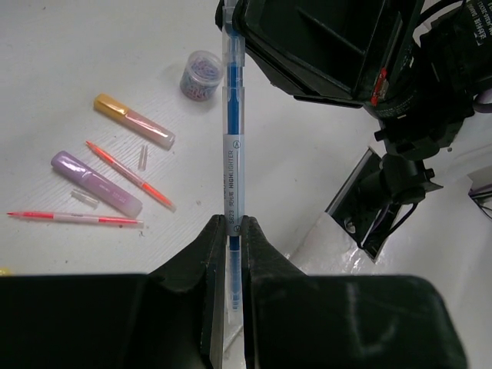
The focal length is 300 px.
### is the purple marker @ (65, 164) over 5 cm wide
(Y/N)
N

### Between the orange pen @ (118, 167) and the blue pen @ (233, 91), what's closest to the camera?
The blue pen

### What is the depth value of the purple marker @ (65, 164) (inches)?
14.3 in

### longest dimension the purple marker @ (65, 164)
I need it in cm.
12.0 cm

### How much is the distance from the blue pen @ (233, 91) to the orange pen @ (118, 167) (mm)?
320 mm

